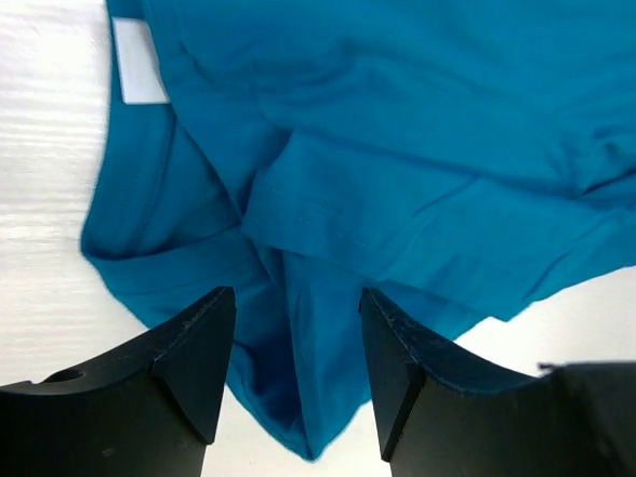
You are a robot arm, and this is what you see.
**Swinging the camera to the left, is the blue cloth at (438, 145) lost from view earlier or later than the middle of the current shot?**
earlier

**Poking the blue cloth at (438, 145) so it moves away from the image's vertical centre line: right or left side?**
left

